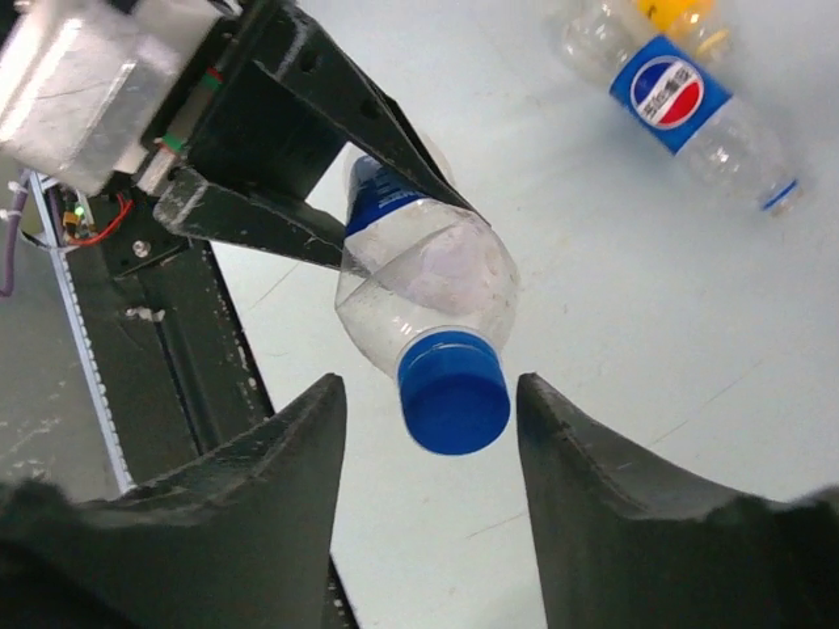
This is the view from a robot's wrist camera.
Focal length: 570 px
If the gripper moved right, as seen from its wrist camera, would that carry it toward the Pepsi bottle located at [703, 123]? Yes.
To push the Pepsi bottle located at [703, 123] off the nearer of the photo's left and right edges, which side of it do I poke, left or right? Left.
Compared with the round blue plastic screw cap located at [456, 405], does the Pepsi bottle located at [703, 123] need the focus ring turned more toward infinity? Yes.
